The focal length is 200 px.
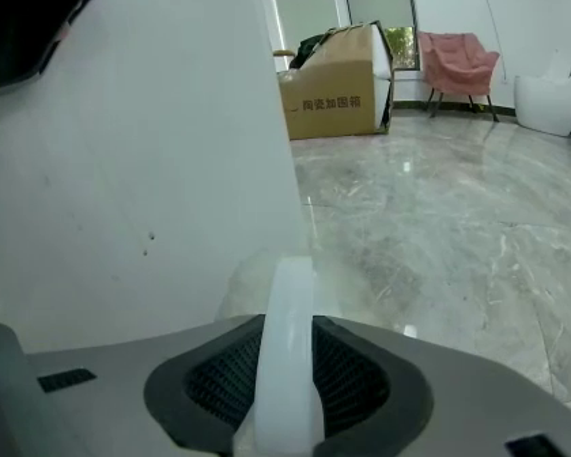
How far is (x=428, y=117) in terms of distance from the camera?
4.679ft

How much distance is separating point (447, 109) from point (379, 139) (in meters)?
1.61

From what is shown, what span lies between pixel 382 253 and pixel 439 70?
1884 millimetres

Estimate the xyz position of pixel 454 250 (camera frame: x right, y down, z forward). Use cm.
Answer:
(33.9, 4.9, 34.1)

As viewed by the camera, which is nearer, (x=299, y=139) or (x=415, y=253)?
(x=415, y=253)

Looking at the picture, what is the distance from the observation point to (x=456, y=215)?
1.374ft

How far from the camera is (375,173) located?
0.70m

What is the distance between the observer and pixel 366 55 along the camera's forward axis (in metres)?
0.83

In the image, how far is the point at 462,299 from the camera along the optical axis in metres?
0.26

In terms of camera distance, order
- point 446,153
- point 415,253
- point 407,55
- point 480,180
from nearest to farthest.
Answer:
point 415,253 → point 480,180 → point 446,153 → point 407,55

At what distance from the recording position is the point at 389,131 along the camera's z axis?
46.07 inches

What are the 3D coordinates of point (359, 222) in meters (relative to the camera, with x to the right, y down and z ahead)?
(0.184, -0.014, 0.490)

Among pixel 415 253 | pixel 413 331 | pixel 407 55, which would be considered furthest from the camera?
pixel 407 55

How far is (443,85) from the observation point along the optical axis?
1218mm

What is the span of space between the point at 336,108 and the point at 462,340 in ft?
4.14

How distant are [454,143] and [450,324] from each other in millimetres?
1044

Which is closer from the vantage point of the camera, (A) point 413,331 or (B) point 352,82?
(A) point 413,331

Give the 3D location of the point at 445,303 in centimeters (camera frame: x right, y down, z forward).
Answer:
(25.3, 12.4, 26.8)

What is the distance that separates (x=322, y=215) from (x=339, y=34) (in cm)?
112.2

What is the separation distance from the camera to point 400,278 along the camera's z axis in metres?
0.33

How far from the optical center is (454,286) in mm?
285

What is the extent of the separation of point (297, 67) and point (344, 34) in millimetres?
370

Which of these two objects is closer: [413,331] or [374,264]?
[413,331]
